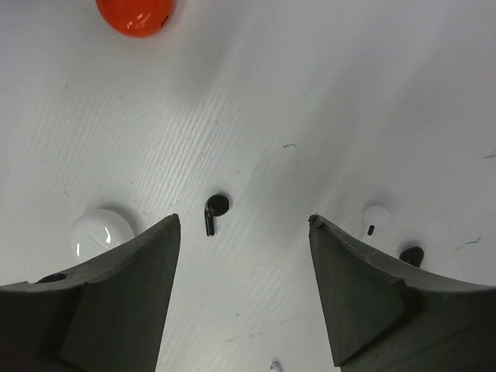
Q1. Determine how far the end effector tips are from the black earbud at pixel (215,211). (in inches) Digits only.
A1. 2.6

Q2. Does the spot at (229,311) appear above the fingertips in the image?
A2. no

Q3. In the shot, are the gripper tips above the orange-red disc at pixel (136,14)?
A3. no

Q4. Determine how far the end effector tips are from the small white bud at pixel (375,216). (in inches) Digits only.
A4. 4.0

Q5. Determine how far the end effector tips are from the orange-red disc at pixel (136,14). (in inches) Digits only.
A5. 5.6

